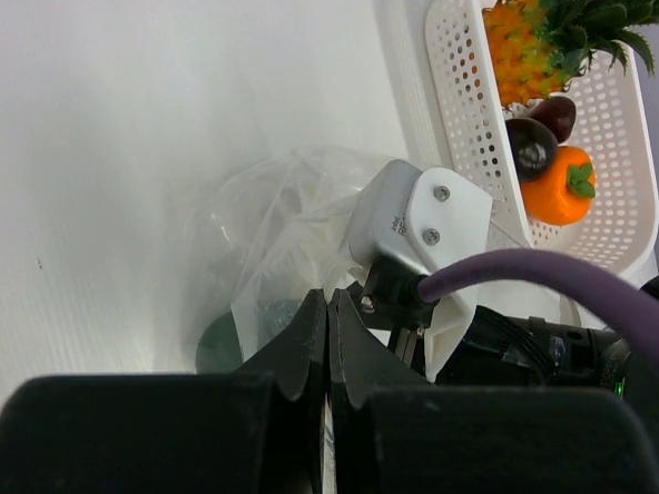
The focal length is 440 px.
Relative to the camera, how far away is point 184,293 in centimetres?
31.8

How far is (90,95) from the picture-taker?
0.290 meters

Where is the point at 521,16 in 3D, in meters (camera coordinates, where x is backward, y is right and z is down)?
(-0.378, 0.168, -0.203)

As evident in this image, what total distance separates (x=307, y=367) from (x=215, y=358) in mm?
267

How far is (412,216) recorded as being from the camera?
0.143 meters

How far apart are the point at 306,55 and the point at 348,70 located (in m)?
0.043

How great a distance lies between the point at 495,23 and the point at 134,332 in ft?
1.319

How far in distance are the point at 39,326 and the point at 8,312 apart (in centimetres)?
1.9

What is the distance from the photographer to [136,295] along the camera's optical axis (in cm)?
30.2

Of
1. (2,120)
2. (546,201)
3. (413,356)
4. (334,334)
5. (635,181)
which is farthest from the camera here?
(635,181)

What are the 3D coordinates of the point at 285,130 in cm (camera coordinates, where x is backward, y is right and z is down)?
(-36.0, -3.7, -9.7)

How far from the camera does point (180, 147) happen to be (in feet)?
1.046

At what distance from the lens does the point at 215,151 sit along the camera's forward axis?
331 mm

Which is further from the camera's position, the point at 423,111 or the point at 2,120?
the point at 423,111

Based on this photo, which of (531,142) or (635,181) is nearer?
(531,142)

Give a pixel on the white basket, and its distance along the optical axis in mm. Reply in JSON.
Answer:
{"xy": [454, 111], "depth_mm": 415}

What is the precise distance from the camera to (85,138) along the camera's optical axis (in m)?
0.288

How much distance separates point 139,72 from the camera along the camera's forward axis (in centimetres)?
30.5
